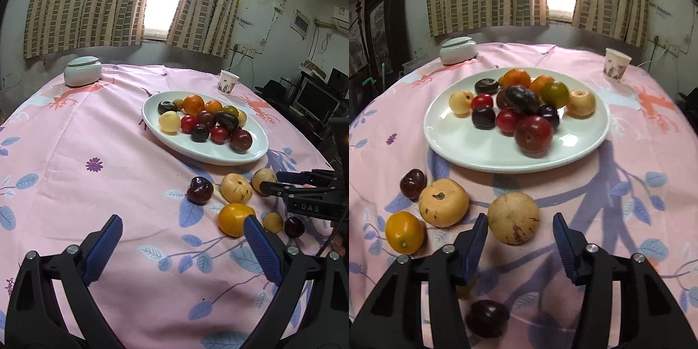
Question: If you measured straight from pixel (254,60) to pixel (212,40) with a ruler, what would you get? Use a full sentence.
Answer: In the real scene, pixel (254,60) and pixel (212,40) are separated by 21.8 inches, point to point.

Question: Please tell me the depth of pixel (291,206) as seen from the camera. Tell me briefly.
Answer: Pixel (291,206) has a depth from the camera of 5.6 inches.

Question: please estimate depth for pixel (308,239)
Tell me briefly.
Answer: By my estimate, pixel (308,239) is 6.9 inches from the camera.

Question: Is it pixel (209,192) or pixel (212,40) that's closer to the camera? Use a full sentence.
Answer: Between pixel (209,192) and pixel (212,40), the one closer to the camera is pixel (209,192).

Question: Please estimate how far pixel (317,144) lies from pixel (308,239). Use a full sentence.
Answer: The segment joining pixel (317,144) and pixel (308,239) has a length of 39.3 inches.

Question: Report the depth value at pixel (317,144). Tell me briefly.
Answer: Pixel (317,144) is at a depth of 30.4 inches.

Question: what is distance of pixel (254,60) to the camera
Use a full sentence.
Answer: Seen from the camera, pixel (254,60) lies at a depth of 41.9 inches.

Question: Measure the straight-line distance from pixel (209,192) to pixel (136,166). Tell me briefly.
Answer: As the crow flies, pixel (209,192) to pixel (136,166) is 4.1 inches.

